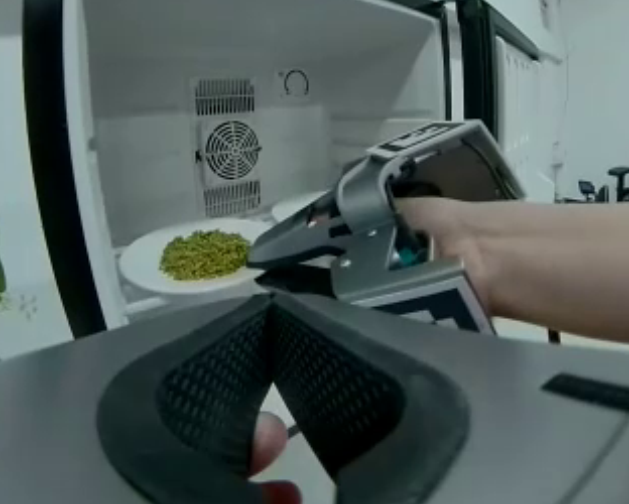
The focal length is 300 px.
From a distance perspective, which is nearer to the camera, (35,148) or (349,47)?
(35,148)

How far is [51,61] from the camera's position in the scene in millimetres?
96

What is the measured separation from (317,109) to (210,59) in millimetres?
202

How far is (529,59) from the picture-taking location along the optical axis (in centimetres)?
47.7

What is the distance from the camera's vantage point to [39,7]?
0.079 meters

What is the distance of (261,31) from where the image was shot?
0.832 feet

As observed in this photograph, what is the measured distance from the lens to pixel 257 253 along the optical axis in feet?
0.783

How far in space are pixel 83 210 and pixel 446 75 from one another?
0.393 metres

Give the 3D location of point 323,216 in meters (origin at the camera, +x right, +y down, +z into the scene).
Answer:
(0.006, -0.023, 0.208)

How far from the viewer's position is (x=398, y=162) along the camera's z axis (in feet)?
0.558

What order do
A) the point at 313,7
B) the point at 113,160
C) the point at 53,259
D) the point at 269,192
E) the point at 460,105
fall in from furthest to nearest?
the point at 269,192
the point at 460,105
the point at 113,160
the point at 313,7
the point at 53,259

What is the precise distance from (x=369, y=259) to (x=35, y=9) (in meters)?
0.212

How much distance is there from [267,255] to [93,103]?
0.871 ft

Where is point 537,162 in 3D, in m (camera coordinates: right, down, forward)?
(0.501, -0.162, 0.600)

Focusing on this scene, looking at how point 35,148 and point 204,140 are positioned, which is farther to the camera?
point 204,140

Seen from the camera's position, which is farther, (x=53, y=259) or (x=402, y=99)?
(x=402, y=99)

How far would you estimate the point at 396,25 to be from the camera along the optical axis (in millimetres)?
274

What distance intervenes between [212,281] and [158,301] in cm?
4.8

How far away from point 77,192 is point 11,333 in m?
0.567

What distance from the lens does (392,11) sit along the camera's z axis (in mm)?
237

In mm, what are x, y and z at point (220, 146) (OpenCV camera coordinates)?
(-126, -139, 379)

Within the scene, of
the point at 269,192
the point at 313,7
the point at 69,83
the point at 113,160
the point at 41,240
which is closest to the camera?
the point at 69,83

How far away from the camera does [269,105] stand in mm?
406
